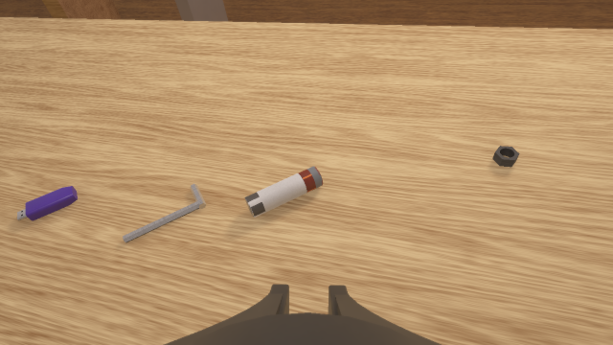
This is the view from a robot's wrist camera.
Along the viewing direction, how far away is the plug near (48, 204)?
Approximately 24.7 cm
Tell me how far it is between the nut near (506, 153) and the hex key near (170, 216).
Approximately 22.7 cm
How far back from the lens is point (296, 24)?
Approximately 41.3 cm
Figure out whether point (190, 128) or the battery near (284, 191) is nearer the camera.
The battery near (284, 191)
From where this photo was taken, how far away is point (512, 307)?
Approximately 17.7 cm
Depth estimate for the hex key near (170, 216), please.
Approximately 23.3 cm
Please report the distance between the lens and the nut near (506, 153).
Approximately 24.3 cm
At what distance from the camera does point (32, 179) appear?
Approximately 27.9 cm
